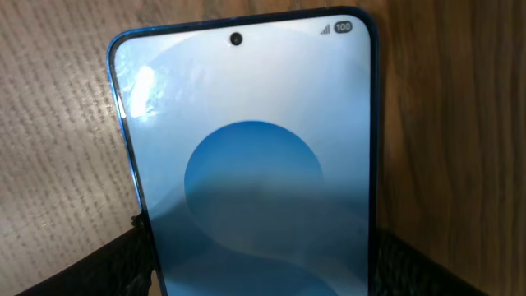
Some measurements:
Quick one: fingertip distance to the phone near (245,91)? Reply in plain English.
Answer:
Estimated at 5.3 cm.
